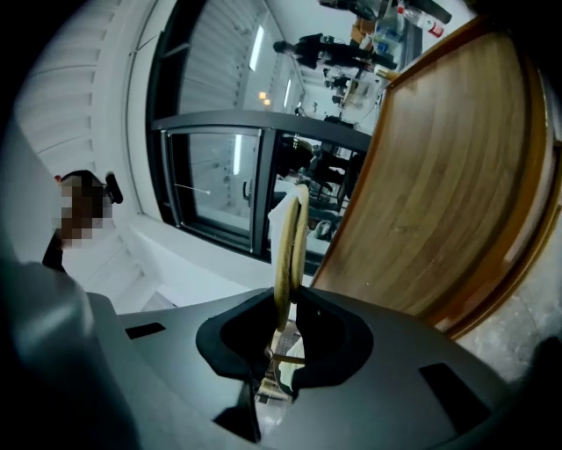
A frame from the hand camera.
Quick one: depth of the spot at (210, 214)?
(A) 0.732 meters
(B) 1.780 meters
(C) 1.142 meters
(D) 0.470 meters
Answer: C
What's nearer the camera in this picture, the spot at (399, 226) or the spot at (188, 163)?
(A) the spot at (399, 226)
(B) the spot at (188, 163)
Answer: A
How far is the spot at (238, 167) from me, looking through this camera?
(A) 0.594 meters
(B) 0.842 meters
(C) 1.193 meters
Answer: B
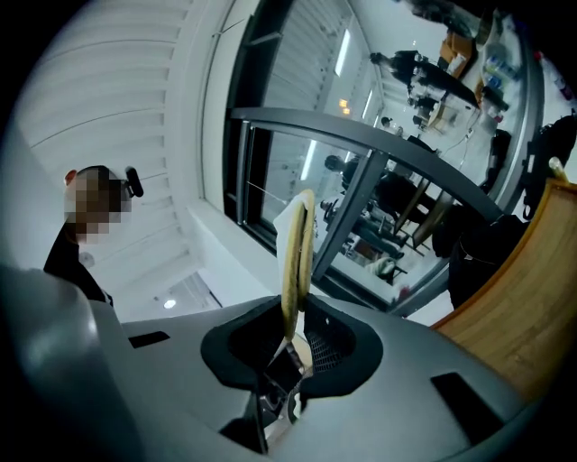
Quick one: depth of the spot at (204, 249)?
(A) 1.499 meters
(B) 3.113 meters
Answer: A
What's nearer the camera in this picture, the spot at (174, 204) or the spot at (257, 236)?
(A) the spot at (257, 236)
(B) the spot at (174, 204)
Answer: A
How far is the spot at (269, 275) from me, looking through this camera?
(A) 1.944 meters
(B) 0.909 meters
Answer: B
